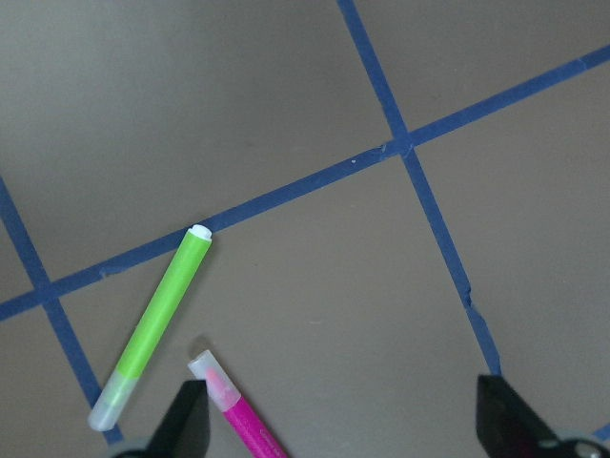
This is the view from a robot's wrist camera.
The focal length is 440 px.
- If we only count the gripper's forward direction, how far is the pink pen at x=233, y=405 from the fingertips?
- approx. 4.0 inches
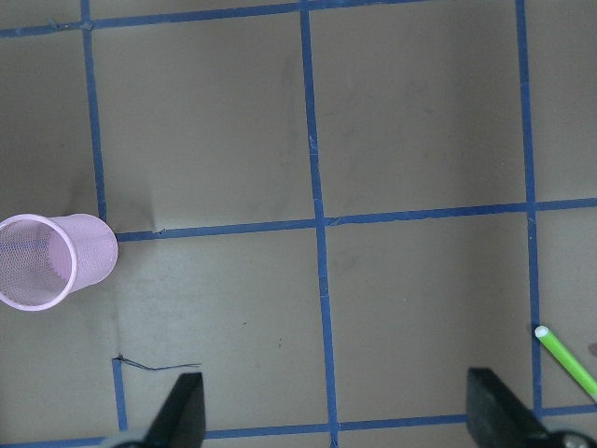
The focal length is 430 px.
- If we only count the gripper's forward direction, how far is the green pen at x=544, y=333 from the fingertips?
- approx. 12.4 inches
